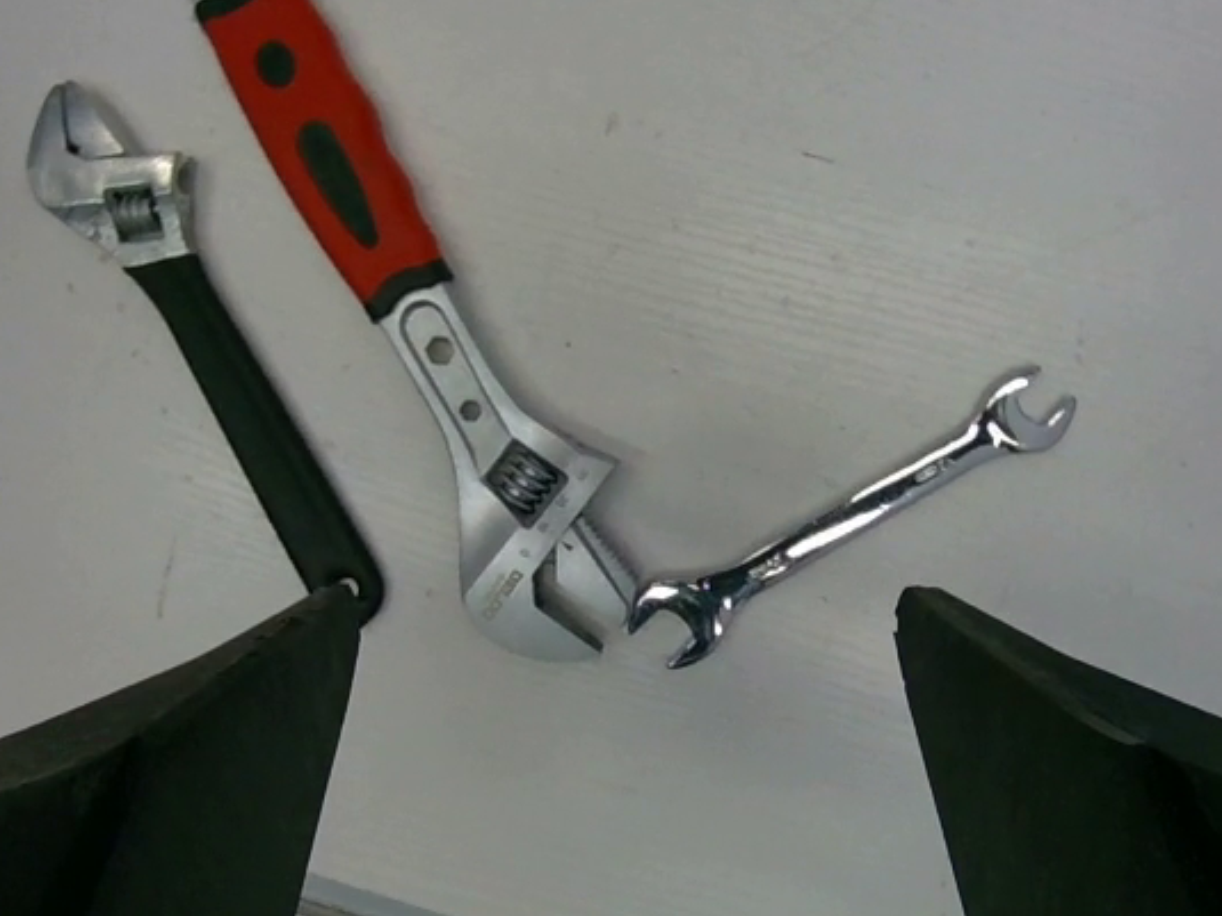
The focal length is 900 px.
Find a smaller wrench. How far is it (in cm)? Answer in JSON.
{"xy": [1001, 428], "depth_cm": 26.7}
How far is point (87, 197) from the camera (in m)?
0.27
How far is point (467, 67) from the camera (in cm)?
27.0
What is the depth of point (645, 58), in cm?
26.6
